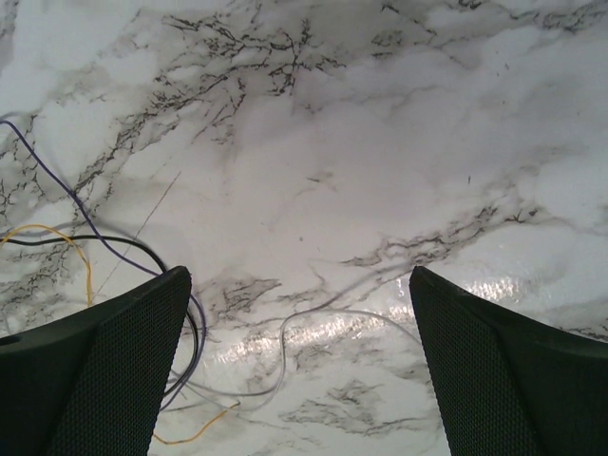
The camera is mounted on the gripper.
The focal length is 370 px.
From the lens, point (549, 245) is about 18 centimeters away.
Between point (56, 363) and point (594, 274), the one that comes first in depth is point (56, 363).
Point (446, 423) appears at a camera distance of 11 centimeters.
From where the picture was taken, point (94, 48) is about 21 centimeters away.
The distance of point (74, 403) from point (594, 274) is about 22 centimeters.
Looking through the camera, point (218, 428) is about 27 centimeters away.
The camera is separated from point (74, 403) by 8 centimeters.
